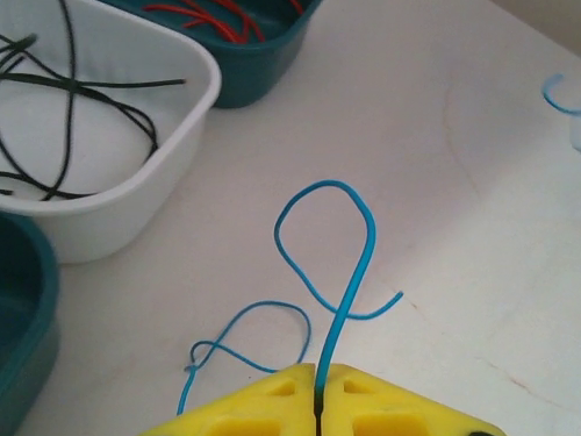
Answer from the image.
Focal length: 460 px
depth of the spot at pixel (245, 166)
approximately 32.7 cm
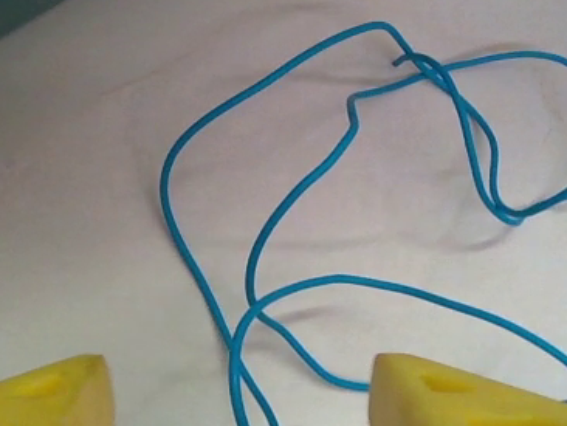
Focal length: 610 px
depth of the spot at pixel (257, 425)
approximately 14.2 cm
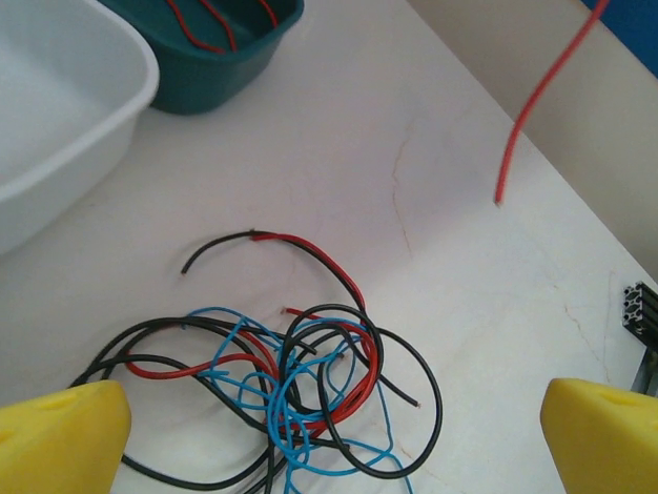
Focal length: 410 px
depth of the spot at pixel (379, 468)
approximately 23.7 cm
